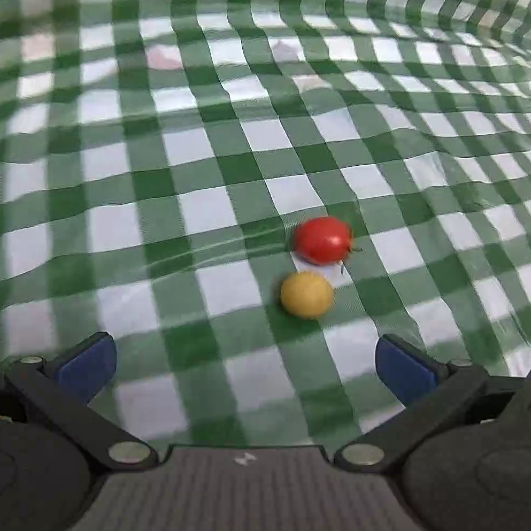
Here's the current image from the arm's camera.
Which way must the green checked cloth at x=97, y=97 move to reach the yellow fruit at x=305, y=293, left or right?
Answer:
right
Can you tell me if the red fruit at x=322, y=239 is right or left of the green checked cloth at x=97, y=97 in this shot?
Answer:
right
Is the yellow fruit at x=305, y=293 narrow enough for the robot's fingers, which open to 60mm?
Answer:
yep
Is the red fruit at x=322, y=239 more than 15mm wide from edge to edge?
Answer:
yep
With respect to the image's vertical axis, is the red fruit at x=322, y=239 displaced down or up from the green checked cloth at x=97, y=97?
Answer:
down
